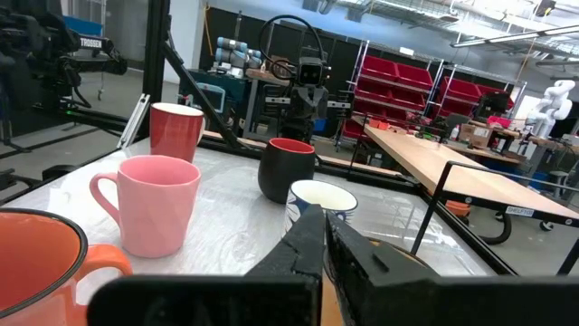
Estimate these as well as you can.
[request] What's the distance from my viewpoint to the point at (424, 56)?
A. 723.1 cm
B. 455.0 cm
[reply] B
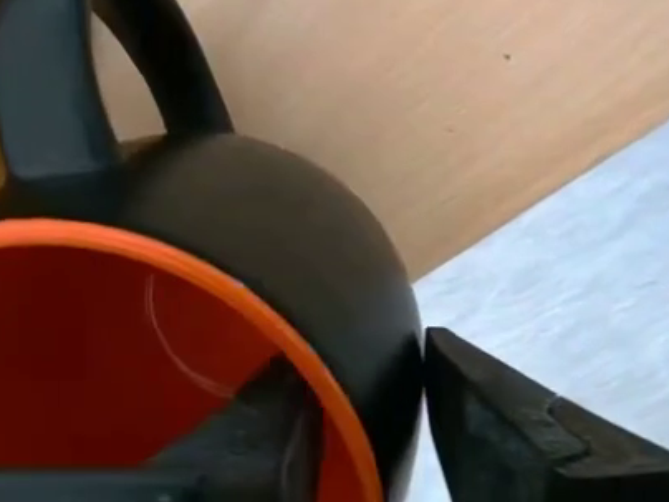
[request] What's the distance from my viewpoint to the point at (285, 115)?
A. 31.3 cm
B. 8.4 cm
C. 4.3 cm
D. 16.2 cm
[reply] D
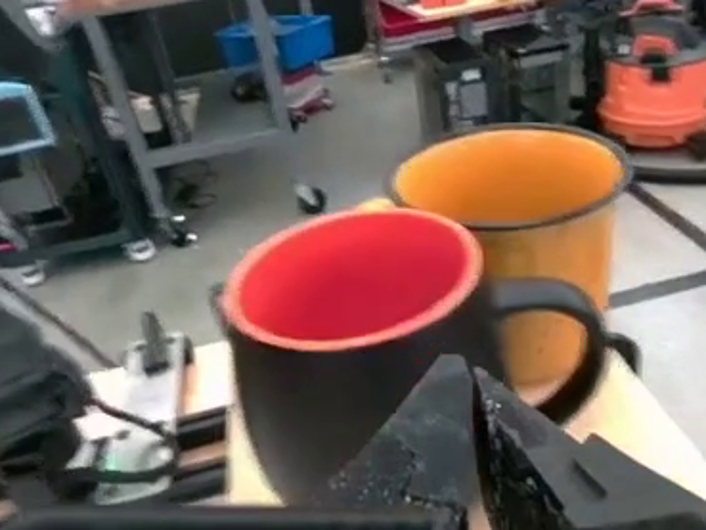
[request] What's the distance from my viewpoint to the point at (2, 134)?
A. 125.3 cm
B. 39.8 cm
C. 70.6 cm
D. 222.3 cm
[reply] D
